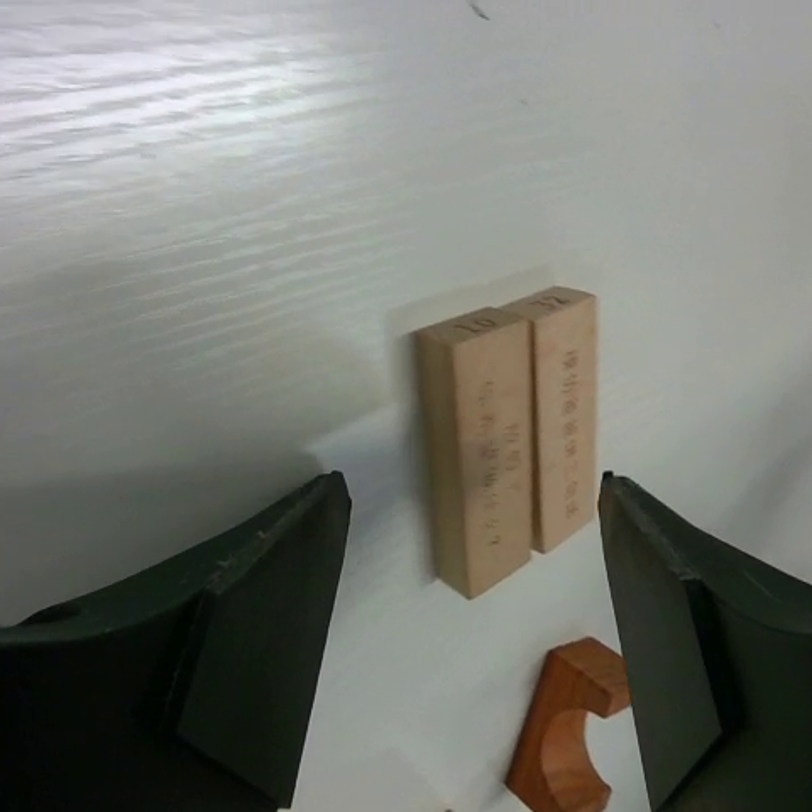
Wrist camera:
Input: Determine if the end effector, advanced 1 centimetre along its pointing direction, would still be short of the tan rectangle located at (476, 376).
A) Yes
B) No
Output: A) Yes
